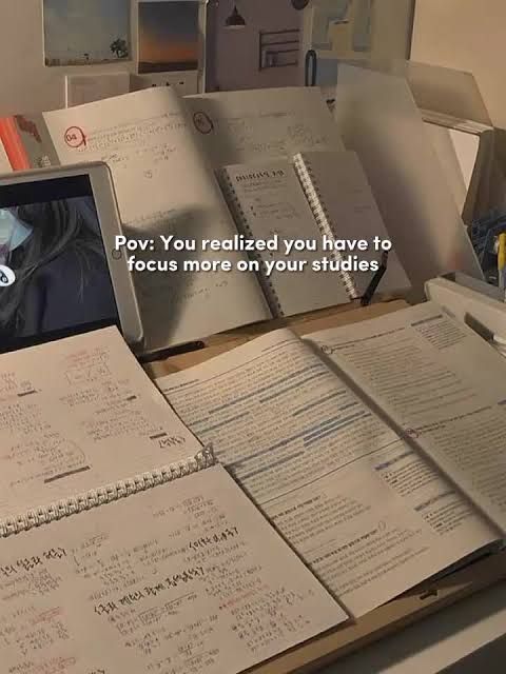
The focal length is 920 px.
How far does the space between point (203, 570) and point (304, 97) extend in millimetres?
795

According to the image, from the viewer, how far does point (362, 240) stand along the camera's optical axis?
1.22 meters

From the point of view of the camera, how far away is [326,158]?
1.25m

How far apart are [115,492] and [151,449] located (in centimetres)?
7

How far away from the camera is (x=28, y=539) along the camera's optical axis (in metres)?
0.72

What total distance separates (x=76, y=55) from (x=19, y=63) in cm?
8

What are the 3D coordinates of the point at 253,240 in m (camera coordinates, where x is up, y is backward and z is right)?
(0.12, -1.15, 0.00)

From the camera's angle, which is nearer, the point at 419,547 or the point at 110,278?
the point at 419,547

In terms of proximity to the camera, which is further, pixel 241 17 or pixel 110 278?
pixel 241 17

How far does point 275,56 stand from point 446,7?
312 mm

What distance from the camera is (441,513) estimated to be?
810 mm

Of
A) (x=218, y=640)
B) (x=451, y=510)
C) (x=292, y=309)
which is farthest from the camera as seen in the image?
(x=292, y=309)

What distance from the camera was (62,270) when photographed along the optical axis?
3.21 feet

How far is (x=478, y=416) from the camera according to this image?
0.95m

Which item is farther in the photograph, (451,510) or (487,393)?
(487,393)

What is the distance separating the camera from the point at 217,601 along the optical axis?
70 cm

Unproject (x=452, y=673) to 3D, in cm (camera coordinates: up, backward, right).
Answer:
(-26, -71, 15)

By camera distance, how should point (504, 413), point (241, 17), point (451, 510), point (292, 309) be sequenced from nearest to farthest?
point (451, 510) → point (504, 413) → point (292, 309) → point (241, 17)

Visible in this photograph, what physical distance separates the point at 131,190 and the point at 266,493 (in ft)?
1.50

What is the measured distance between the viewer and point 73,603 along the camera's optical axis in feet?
2.22

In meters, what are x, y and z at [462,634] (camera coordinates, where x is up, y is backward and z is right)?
(-0.24, -0.75, 0.17)

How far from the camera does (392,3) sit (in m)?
1.56

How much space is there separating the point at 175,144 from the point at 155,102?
0.22 feet
